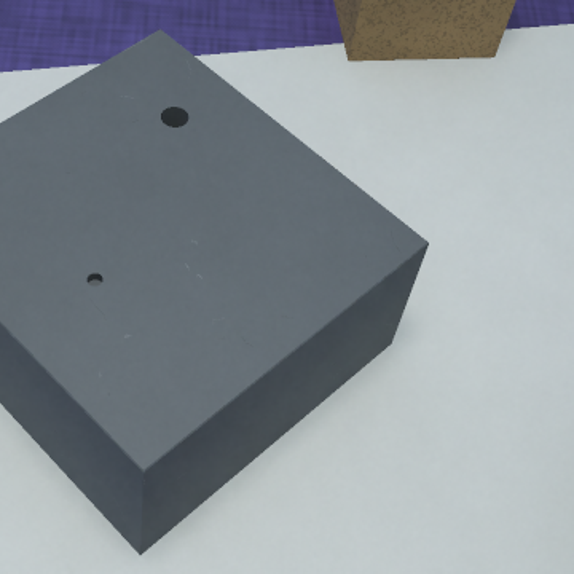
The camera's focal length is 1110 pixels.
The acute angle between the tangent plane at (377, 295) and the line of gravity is 1°.
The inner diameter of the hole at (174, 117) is 1.2 cm.
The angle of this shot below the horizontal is 54°.
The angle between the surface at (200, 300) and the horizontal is 0°.
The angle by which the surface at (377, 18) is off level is 90°.
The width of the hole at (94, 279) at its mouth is 0.6 cm.
